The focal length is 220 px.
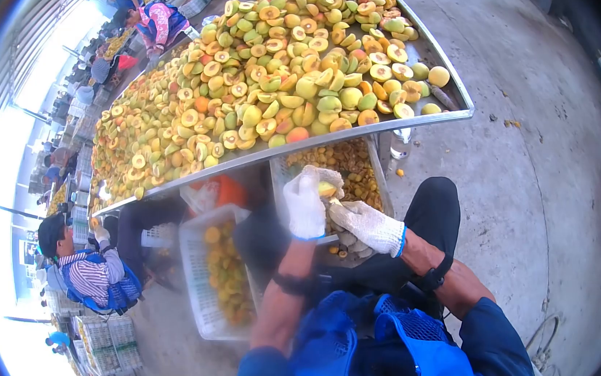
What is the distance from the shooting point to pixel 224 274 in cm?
90.1

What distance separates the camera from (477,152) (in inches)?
27.74

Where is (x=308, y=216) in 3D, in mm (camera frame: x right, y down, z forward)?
(13, 44, 347)

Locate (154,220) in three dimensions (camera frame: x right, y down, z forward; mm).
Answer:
(-868, 178, 1106)

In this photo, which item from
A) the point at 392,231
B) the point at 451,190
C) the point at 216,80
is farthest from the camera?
the point at 216,80

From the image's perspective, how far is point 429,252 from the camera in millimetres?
313

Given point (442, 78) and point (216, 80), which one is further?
point (216, 80)

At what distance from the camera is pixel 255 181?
1054mm

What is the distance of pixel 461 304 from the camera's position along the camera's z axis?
0.876 feet

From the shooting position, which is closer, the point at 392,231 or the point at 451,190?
the point at 392,231

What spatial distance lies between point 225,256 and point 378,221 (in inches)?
30.12

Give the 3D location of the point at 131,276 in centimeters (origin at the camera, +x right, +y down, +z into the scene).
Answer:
(-89.6, 44.4, 85.7)

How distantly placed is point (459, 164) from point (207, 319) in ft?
4.141

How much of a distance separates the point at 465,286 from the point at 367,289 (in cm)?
22.5

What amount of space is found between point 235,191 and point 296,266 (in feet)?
2.091

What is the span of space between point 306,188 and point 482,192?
77.8 cm

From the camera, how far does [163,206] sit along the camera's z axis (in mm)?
1193

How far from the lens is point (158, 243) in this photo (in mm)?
1150

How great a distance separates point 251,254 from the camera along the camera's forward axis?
535mm

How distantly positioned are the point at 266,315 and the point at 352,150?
64.4cm

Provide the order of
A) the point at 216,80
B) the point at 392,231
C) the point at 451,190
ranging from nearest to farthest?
the point at 392,231 < the point at 451,190 < the point at 216,80

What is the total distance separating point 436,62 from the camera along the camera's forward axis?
0.506m
